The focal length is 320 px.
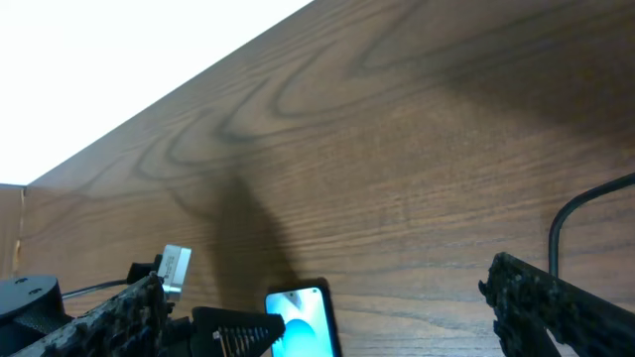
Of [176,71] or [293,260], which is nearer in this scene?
[293,260]

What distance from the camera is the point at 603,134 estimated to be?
211mm

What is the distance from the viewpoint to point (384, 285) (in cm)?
27.6

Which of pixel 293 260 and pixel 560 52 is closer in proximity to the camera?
pixel 560 52

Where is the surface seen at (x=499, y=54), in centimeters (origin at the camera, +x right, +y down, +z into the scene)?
(14.6, -9.7, 25.1)

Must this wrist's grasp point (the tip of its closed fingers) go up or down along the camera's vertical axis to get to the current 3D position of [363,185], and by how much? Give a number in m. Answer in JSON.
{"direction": "up", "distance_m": 0.027}

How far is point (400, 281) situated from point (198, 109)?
13.63 inches

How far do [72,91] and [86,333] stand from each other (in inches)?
20.65

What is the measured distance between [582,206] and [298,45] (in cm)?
30.3

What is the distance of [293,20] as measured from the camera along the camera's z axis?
376 millimetres

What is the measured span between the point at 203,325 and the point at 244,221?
14.4 cm

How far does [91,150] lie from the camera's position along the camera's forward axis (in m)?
0.617

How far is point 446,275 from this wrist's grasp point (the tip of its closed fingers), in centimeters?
19.2

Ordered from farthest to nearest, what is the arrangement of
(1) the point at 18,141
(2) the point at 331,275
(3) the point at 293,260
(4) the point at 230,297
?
(1) the point at 18,141 → (4) the point at 230,297 → (3) the point at 293,260 → (2) the point at 331,275

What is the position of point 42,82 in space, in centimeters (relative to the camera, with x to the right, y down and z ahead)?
(-37.2, -12.9, 43.5)

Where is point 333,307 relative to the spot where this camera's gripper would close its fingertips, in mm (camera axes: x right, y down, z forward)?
(18, 87, 204)

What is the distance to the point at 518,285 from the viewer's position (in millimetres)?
76

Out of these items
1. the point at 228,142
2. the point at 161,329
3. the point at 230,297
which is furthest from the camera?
the point at 228,142

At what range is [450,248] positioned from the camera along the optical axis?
0.252 m

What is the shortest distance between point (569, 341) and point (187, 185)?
44.0cm

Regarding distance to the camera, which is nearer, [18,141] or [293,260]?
[293,260]

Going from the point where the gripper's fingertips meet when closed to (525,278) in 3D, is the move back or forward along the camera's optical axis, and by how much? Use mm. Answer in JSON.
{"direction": "back", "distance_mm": 19}

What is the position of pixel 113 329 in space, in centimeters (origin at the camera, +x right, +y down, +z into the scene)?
(-4.4, 3.4, 7.0)

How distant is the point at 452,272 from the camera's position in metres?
0.249

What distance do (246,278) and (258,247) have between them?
0.038 m

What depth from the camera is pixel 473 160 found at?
0.252 m

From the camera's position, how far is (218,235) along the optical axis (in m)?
0.394
